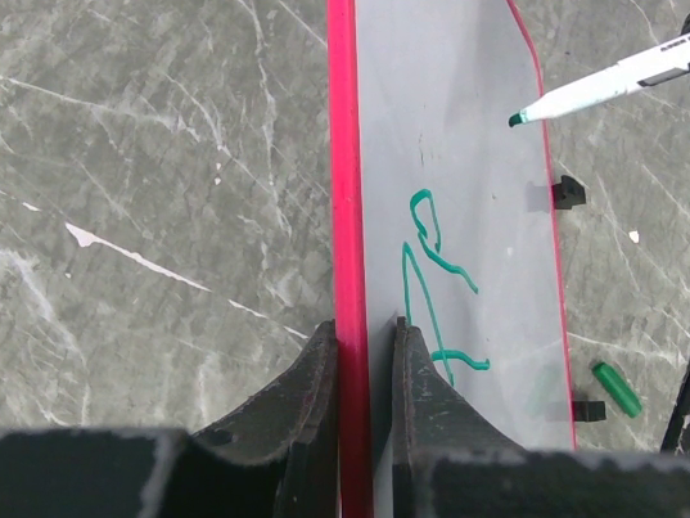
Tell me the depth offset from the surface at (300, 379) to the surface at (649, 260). 290 mm.
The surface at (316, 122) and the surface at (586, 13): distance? 239 mm.
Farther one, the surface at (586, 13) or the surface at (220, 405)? The surface at (586, 13).
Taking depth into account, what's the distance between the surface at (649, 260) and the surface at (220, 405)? 322 mm.
